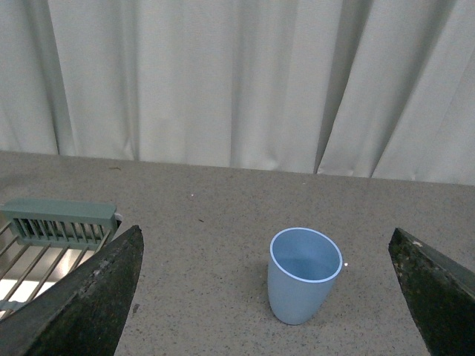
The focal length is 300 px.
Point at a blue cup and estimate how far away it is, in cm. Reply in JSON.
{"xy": [306, 261], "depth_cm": 37.0}
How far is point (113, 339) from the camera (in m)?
0.082
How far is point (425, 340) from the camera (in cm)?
8.3
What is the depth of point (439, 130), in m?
0.598
